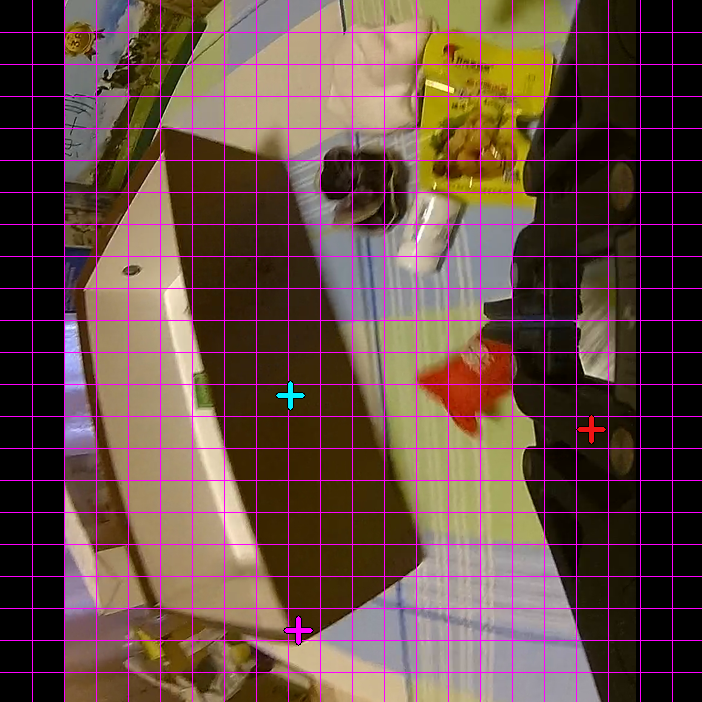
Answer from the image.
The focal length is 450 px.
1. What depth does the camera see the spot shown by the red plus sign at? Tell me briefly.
Around 68mm.
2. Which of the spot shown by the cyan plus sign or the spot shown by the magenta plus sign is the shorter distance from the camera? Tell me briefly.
The spot shown by the magenta plus sign.
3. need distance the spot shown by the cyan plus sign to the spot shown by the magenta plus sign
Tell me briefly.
About 135mm apart.
